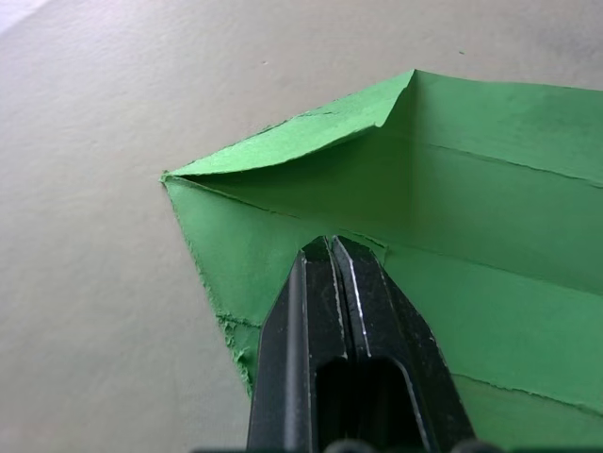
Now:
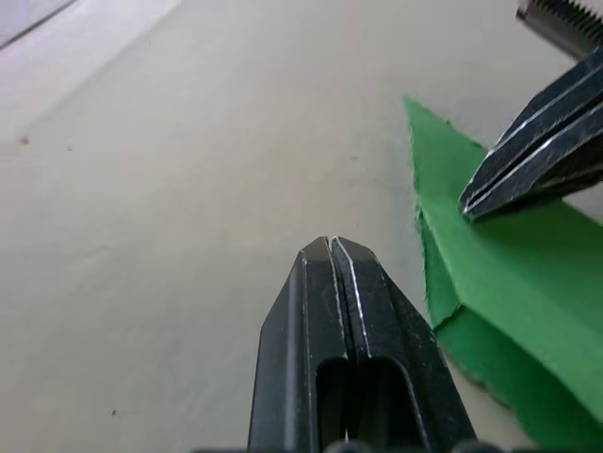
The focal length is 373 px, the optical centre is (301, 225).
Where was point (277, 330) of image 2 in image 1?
on the gripper
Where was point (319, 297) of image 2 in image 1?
on the gripper
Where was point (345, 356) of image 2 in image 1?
on the gripper
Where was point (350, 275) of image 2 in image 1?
on the gripper
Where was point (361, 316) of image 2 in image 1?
on the gripper
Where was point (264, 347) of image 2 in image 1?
on the gripper
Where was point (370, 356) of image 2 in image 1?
on the gripper
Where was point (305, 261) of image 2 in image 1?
on the gripper
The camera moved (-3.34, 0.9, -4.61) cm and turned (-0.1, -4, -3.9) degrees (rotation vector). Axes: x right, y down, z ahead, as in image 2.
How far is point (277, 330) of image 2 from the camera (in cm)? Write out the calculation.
Same point in image 1: it moves with the camera, so can't triangulate
Depth: about 6.5 cm
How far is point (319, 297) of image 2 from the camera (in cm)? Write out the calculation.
Same point in image 1: it moves with the camera, so can't triangulate
Depth: about 6.7 cm
